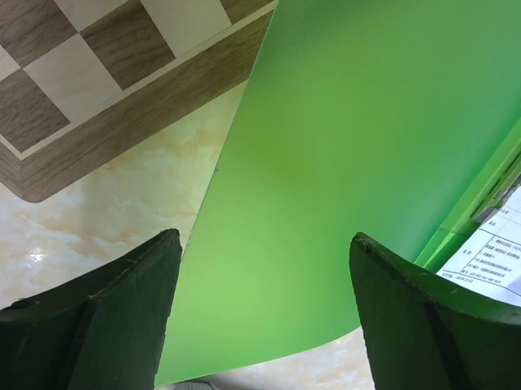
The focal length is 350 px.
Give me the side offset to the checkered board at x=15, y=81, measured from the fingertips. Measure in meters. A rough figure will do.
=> left 0.11
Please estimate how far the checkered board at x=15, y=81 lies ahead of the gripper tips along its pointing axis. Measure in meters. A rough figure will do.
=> 0.06
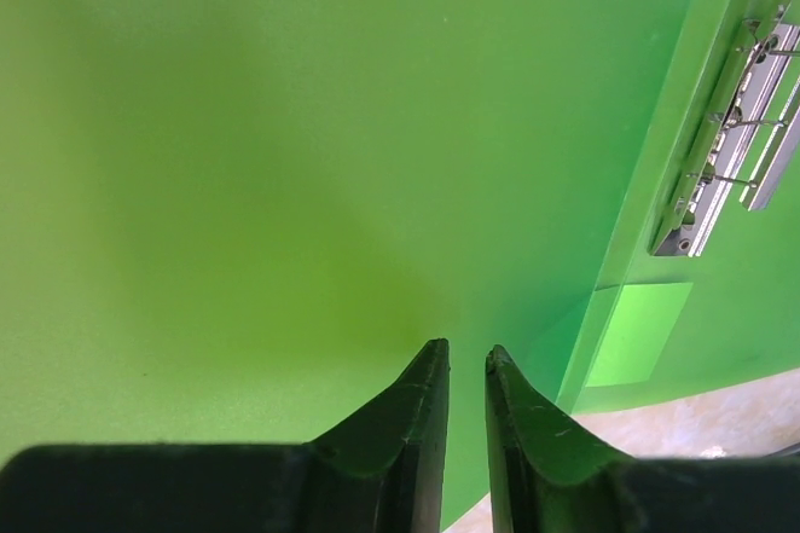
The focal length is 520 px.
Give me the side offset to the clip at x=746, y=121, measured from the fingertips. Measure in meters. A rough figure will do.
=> right 0.11
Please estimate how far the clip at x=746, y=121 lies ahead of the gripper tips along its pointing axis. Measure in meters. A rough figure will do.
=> 0.10
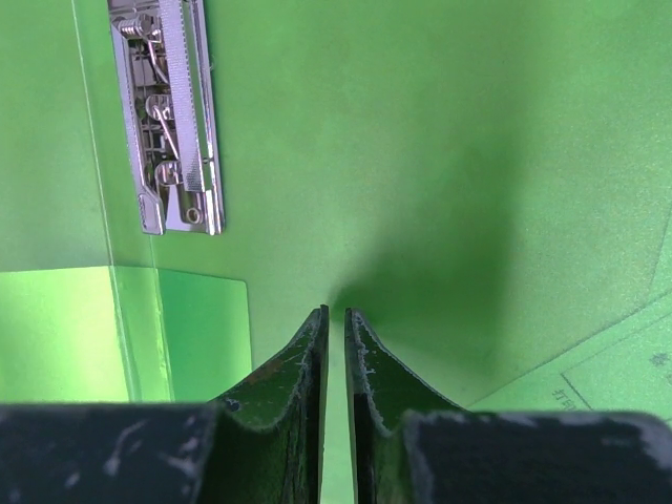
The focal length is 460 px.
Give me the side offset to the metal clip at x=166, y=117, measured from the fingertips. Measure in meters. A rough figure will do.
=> left 0.06
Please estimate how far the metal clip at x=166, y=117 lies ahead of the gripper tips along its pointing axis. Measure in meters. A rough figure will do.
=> 0.05
